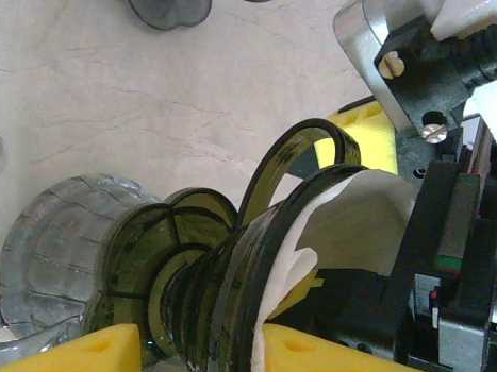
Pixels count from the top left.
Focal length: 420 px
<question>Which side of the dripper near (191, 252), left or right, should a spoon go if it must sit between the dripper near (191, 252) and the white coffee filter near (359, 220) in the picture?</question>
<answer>right</answer>
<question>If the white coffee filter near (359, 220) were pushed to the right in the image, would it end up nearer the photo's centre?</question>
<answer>no</answer>
